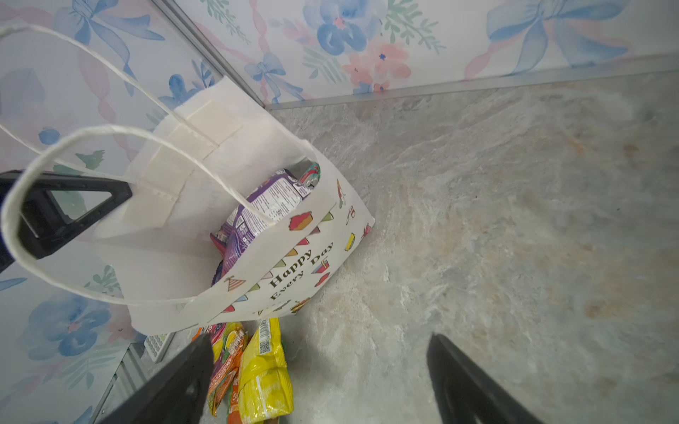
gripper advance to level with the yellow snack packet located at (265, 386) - 0.120 meters
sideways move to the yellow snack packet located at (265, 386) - left by 0.079 meters
